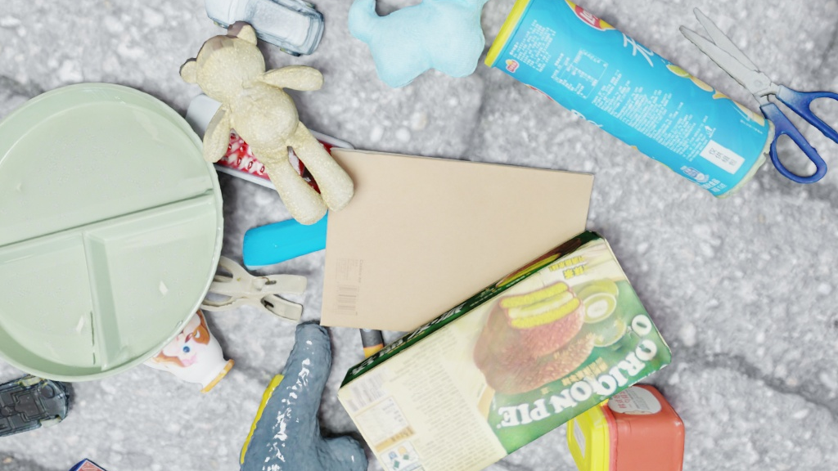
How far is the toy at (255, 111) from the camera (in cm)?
55.9
